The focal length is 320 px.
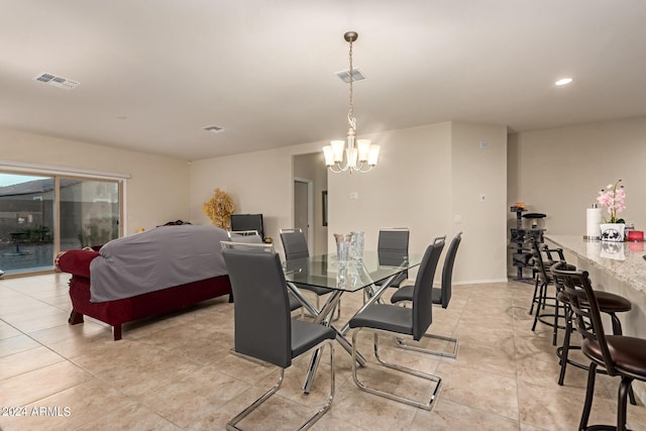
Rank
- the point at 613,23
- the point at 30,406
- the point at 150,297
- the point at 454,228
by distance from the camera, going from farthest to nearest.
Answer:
the point at 454,228, the point at 150,297, the point at 613,23, the point at 30,406

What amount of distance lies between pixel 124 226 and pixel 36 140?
223 centimetres

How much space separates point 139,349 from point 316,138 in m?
4.52

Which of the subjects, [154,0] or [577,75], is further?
[577,75]

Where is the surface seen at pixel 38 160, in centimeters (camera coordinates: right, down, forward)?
(-525, -101, 589)

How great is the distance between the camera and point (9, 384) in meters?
2.16

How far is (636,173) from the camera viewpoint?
4.89 meters

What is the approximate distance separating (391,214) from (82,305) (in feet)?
14.4

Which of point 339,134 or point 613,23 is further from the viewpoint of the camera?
point 339,134

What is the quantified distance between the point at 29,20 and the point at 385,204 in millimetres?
4760

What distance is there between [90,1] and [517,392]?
152 inches

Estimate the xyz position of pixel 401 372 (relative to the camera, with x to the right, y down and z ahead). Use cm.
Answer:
(56, 114, 229)

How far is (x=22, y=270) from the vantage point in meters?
5.95

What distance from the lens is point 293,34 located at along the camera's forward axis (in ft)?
8.49

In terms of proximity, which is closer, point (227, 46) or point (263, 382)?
point (263, 382)

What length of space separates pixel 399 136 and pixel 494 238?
230 cm

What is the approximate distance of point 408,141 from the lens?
17.6 ft

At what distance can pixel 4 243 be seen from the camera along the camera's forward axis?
5762 millimetres

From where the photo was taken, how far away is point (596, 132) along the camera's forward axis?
202 inches

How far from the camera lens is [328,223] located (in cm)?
618

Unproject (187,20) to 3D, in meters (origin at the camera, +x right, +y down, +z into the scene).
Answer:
(-1.02, -1.47, 2.40)

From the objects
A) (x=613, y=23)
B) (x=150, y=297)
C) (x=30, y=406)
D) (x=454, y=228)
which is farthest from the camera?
(x=454, y=228)

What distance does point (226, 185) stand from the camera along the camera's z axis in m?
7.73
